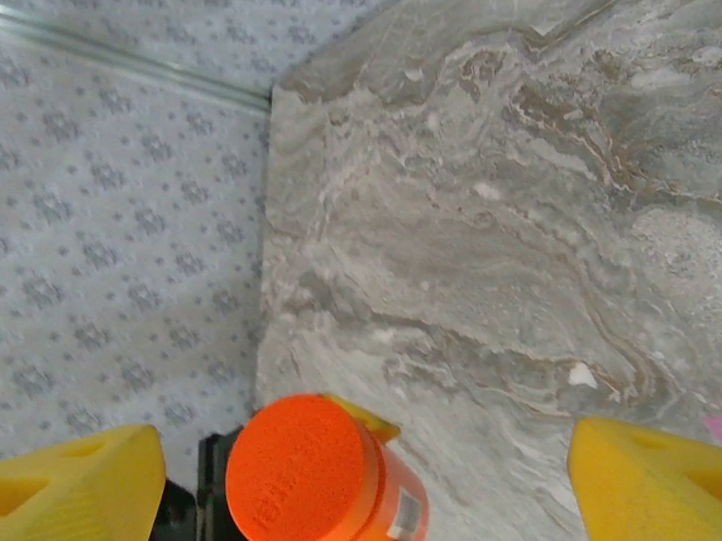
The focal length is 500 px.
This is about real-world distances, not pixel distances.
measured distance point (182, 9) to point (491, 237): 50.8 cm
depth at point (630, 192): 35.2 cm
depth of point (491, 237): 44.6 cm
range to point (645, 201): 34.4 cm
